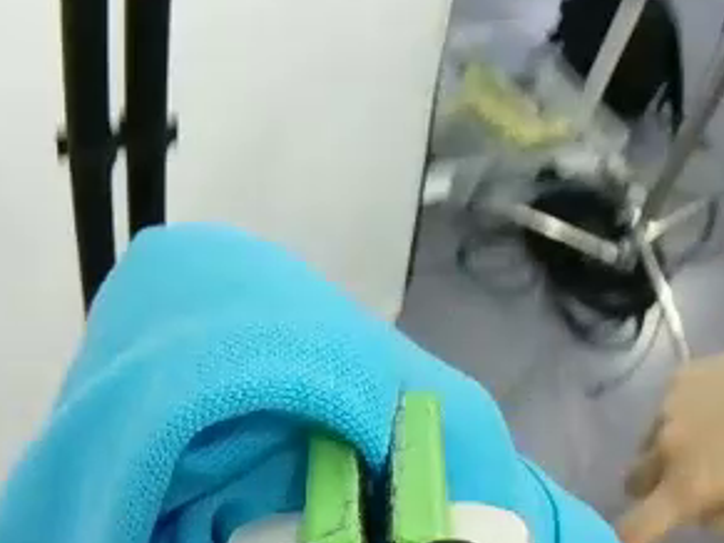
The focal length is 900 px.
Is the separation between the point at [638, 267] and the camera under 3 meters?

yes

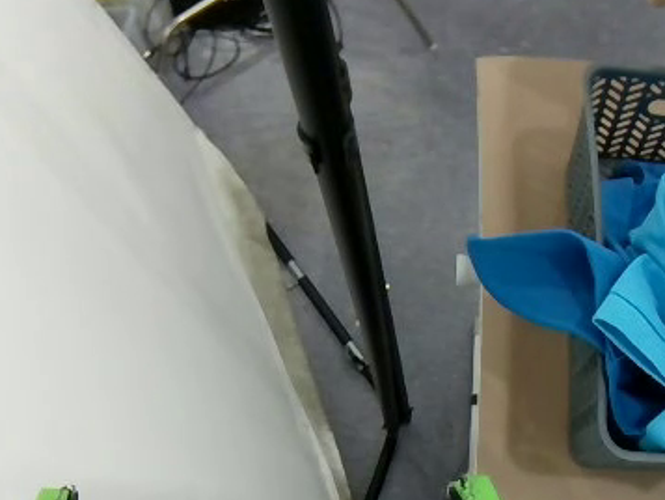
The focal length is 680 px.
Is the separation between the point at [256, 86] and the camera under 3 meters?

yes

